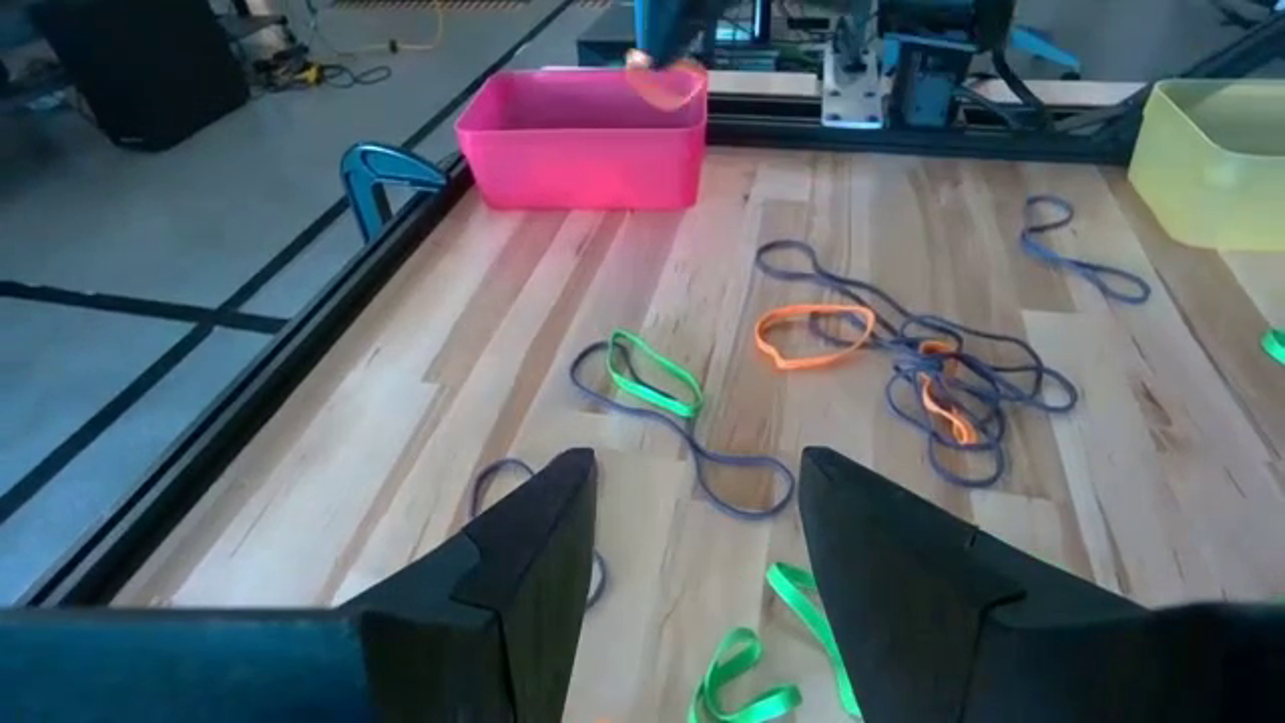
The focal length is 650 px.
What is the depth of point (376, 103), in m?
3.10
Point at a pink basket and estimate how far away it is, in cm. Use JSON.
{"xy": [569, 143], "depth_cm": 46.0}
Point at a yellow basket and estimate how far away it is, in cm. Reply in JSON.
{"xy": [1207, 169], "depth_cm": 39.7}
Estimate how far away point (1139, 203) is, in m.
0.47
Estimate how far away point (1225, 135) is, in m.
0.47
